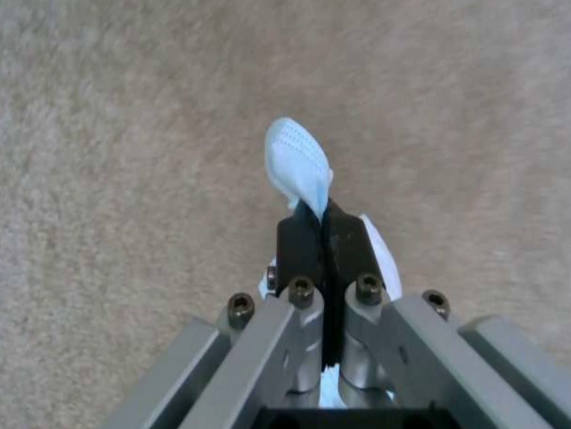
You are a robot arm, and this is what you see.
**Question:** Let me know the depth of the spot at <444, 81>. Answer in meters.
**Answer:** 0.180 m.

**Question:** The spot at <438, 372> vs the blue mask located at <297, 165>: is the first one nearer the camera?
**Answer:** Yep.

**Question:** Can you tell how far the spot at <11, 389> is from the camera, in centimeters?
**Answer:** 17.3 cm.

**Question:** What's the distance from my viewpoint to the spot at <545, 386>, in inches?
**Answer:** 2.4 in.

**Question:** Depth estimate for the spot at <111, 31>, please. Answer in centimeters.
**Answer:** 16.5 cm.

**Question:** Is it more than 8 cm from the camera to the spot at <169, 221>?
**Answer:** Yep.

